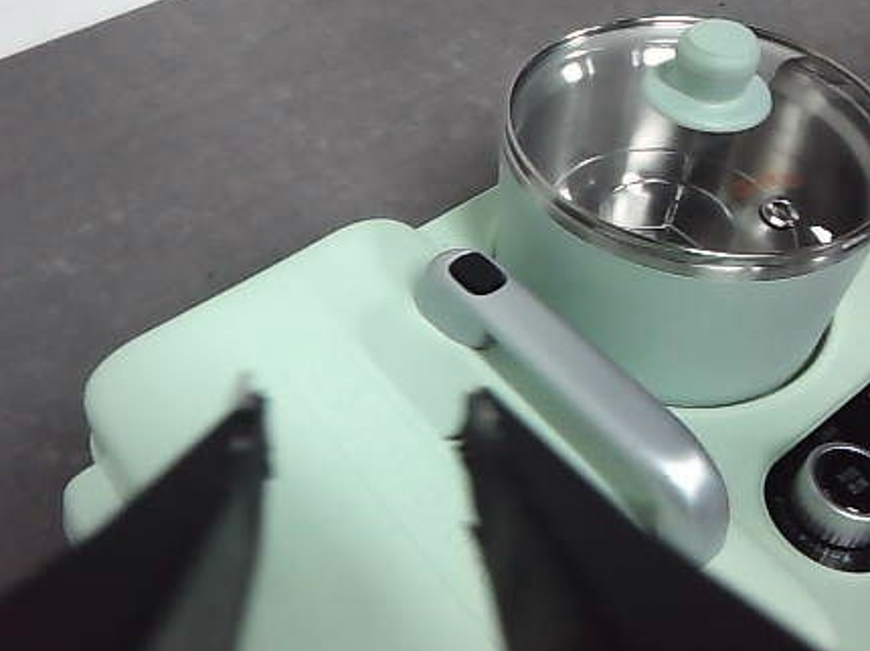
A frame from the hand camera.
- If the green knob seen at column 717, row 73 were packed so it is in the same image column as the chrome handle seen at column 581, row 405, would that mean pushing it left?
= yes
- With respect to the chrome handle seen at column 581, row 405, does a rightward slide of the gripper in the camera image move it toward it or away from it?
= toward it
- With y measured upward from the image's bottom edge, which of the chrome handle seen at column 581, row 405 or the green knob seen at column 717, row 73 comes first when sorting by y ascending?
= the chrome handle
